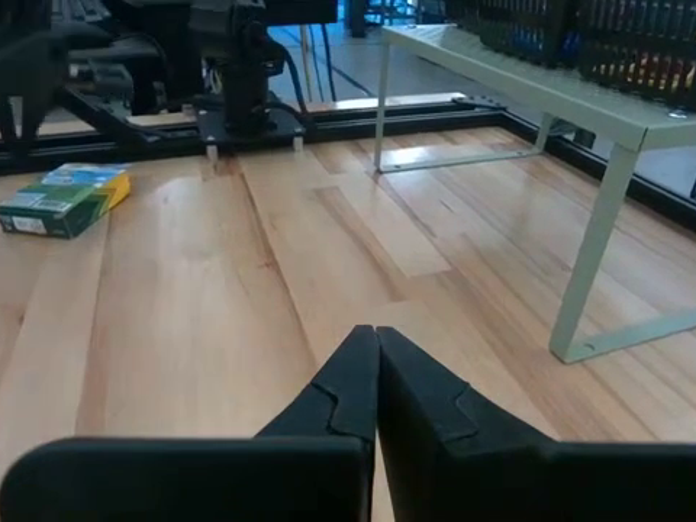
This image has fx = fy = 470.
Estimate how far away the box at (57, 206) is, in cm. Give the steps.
True size ≈ 11.8 cm
Opposite edges: (17, 231), (126, 165)
Apparent size = sqrt((126 - 17)^2 + (231 - 165)^2) = 127 px
Depth = focal length * true size / apparent size = 470 * 11.8 / 127 = 43.7 cm
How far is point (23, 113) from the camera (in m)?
0.386
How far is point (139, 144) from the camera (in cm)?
55.4
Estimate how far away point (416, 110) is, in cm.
68.6
